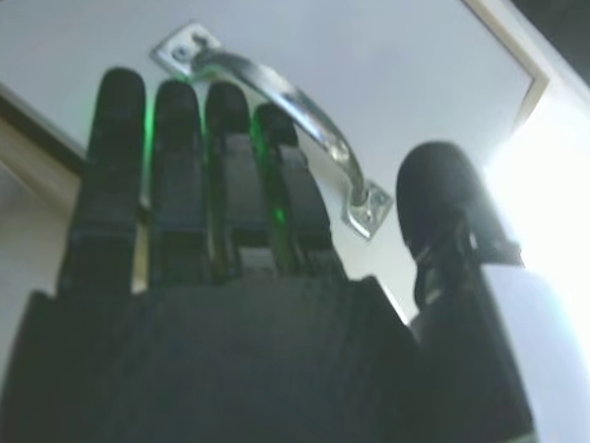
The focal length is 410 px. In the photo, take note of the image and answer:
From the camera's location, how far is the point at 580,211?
55.2 centimetres

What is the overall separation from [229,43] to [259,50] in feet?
0.057

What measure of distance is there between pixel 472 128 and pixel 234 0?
0.581 ft

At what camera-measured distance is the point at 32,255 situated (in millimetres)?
357

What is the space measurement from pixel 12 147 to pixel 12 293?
8.01 inches

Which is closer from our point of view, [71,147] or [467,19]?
[71,147]

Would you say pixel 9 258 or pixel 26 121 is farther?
pixel 9 258

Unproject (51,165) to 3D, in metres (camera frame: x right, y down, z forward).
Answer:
(-0.114, -0.026, 0.198)

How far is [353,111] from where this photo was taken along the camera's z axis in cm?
25.1

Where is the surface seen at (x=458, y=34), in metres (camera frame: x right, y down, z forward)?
(0.121, -0.139, 0.290)

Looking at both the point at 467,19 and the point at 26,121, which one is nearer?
the point at 26,121

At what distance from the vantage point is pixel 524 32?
0.581 meters

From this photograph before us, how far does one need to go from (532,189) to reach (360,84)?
39.7 centimetres

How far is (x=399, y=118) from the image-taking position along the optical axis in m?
0.261

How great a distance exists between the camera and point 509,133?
0.288m

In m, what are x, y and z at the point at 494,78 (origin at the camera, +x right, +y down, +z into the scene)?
(0.150, -0.109, 0.292)

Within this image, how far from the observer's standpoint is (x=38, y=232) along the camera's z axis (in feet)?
1.194

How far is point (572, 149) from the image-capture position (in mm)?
572

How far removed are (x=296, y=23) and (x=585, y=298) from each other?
53.8cm

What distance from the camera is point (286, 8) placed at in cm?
25.0

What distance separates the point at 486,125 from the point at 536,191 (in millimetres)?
318
